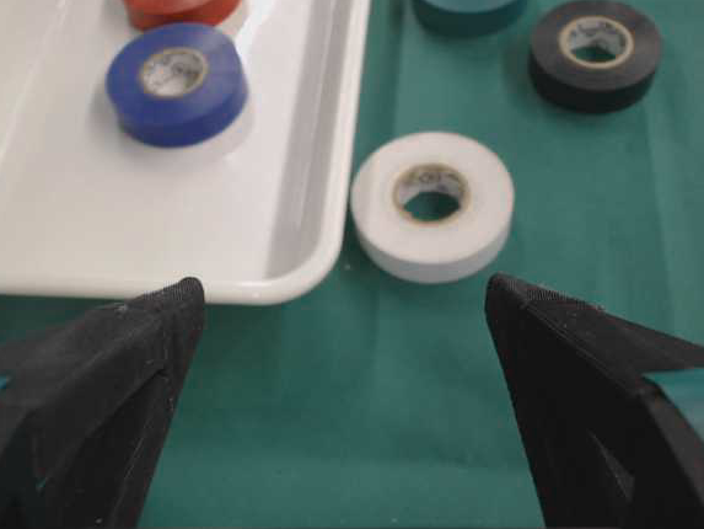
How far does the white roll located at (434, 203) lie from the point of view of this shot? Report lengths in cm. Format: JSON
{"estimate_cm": 38.7}
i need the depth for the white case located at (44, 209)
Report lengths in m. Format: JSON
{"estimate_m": 0.406}
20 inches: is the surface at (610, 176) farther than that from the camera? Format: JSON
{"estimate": false}
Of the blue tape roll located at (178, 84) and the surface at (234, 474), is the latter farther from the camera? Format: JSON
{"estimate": false}
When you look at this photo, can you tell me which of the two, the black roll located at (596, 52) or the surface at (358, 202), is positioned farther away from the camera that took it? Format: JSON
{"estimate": "black roll located at (596, 52)"}
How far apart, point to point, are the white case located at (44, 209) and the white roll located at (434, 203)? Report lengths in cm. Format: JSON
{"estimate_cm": 20.3}
